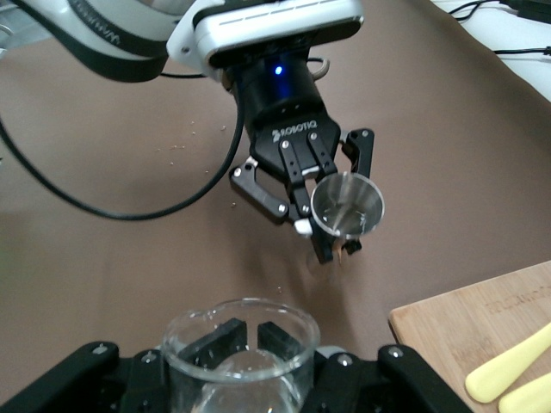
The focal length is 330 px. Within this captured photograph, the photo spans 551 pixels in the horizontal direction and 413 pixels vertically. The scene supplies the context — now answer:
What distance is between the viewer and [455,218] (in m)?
0.39

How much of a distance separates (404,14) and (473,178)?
1.480ft

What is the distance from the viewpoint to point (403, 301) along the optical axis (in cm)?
34.2

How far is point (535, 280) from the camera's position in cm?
31.1

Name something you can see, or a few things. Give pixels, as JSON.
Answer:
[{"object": "glass cup", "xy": [238, 358]}]

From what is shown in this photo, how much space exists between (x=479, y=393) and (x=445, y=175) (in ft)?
0.83

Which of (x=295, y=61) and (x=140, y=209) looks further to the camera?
(x=140, y=209)

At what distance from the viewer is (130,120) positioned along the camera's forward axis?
25.30 inches

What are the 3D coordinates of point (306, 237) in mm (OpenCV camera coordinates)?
(22, 22, 251)

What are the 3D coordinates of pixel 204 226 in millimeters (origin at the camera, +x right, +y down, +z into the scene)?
(-99, 25, 453)

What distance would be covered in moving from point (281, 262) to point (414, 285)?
0.15 metres

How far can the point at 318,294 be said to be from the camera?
365 millimetres

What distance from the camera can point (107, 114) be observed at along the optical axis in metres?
0.67

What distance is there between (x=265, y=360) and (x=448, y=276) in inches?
11.21

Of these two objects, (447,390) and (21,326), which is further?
(21,326)

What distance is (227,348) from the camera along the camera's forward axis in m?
0.13

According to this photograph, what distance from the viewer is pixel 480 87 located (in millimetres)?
509

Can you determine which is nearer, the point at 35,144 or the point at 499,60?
the point at 499,60
